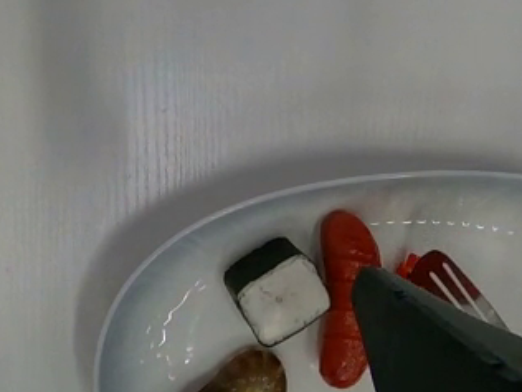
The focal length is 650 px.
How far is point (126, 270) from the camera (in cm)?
32.4
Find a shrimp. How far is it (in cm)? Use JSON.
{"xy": [251, 381], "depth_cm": 33.5}
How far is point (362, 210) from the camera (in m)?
0.328
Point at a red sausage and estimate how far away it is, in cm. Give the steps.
Pixel: (347, 243)
Edge pixels: (351, 214), (351, 384)
Size in the image = 384 - 214 = 170 px
Actual size ≈ 8.8 cm
Depth = focal length · actual size / size in the image = 650 · 8.8 / 170 = 33.6 cm
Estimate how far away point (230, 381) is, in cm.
33.2
